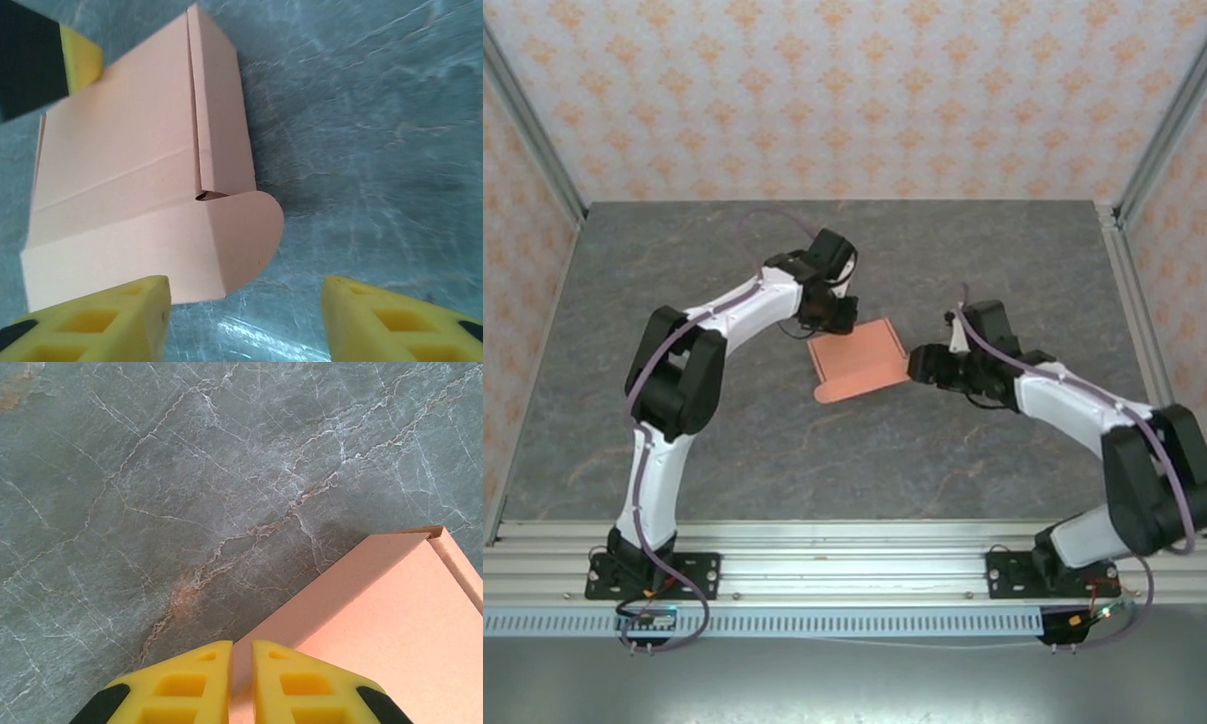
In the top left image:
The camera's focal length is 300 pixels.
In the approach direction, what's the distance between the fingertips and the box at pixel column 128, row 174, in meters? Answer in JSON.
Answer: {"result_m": 0.068}
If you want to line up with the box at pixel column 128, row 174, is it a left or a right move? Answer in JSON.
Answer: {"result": "left"}
